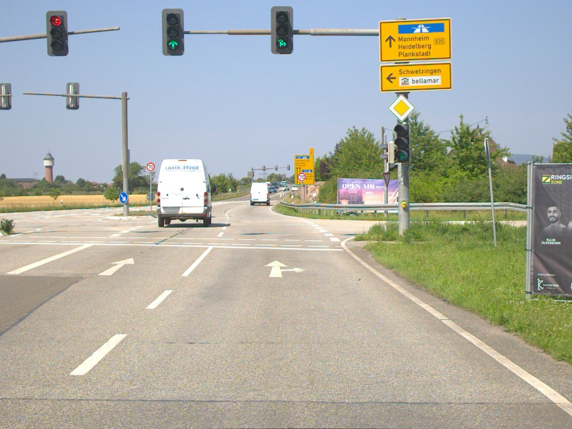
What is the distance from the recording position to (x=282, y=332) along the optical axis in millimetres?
13454

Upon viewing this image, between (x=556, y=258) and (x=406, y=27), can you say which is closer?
(x=556, y=258)

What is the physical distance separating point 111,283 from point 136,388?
10.4 m

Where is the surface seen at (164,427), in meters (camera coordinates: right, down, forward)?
(-0.80, 1.39, 8.08)

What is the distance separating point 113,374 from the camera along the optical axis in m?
10.4

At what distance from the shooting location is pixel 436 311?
16.0 m

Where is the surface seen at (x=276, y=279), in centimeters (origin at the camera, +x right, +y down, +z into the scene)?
(-16, 113, 2157)

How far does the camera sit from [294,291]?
19.2 meters

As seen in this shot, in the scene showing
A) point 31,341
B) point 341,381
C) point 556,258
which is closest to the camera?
point 341,381

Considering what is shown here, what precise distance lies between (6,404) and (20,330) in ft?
15.6

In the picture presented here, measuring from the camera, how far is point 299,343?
40.8ft

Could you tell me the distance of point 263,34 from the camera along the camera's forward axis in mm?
36636

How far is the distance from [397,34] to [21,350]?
25.5 meters

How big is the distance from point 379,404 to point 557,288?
8.05 metres

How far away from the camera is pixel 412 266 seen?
2374cm

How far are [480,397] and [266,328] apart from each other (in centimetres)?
498

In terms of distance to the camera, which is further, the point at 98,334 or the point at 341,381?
the point at 98,334

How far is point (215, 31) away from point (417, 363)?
88.1ft

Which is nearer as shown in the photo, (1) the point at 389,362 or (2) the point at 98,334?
(1) the point at 389,362

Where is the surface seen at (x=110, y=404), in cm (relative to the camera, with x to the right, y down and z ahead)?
(-127, 137, 890)

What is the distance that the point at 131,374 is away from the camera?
10469 mm

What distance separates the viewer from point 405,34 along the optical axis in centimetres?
3564

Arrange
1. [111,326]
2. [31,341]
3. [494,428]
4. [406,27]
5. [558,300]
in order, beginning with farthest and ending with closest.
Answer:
[406,27], [558,300], [111,326], [31,341], [494,428]
